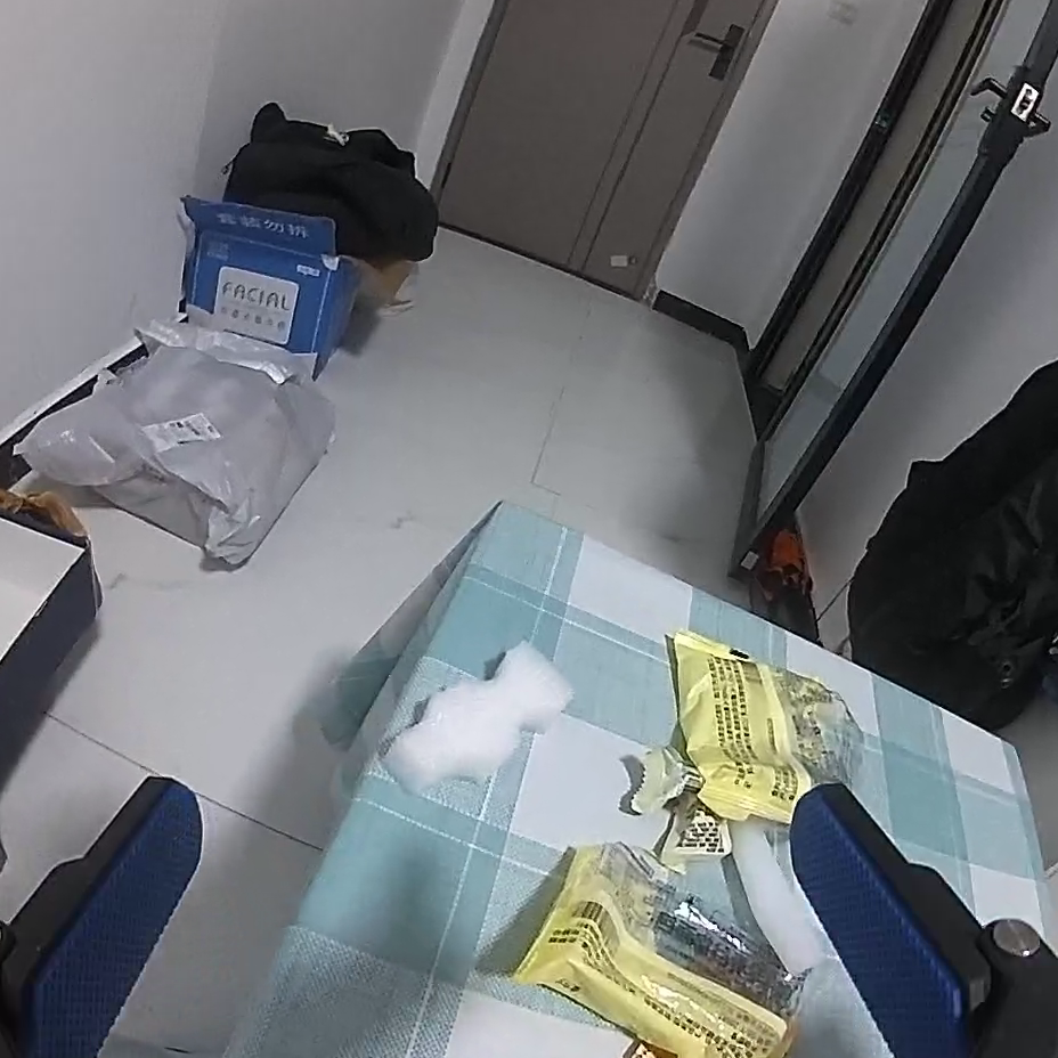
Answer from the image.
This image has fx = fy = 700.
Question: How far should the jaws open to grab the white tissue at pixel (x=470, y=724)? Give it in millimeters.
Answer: 37 mm.

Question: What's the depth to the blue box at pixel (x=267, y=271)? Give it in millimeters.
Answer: 1055 mm.

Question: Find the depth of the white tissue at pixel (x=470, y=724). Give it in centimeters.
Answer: 27.1 cm.

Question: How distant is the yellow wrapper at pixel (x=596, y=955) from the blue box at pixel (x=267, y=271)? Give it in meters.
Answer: 1.148 m.

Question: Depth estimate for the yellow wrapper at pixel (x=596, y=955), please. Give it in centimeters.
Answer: 21.8 cm.

